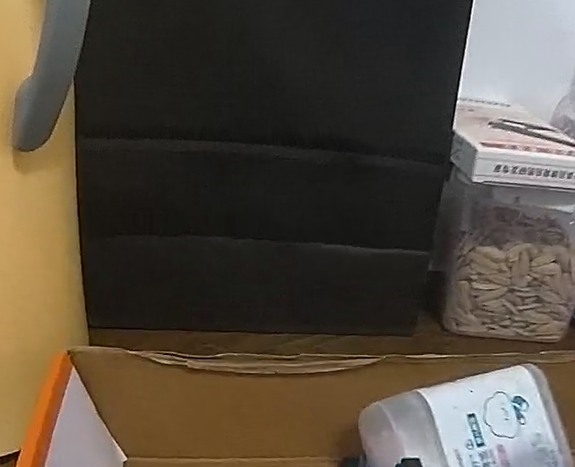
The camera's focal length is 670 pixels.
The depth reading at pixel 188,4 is 38.1 cm.
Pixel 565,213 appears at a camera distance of 41.6 cm.
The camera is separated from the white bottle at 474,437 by 26.0 cm.
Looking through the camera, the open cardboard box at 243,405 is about 30.2 cm away.
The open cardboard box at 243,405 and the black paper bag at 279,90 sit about 19.4 cm from each other.
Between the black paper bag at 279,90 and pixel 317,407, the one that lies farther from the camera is the black paper bag at 279,90.
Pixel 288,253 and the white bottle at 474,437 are 20.2 cm apart.
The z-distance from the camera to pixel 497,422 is 26.5 cm.
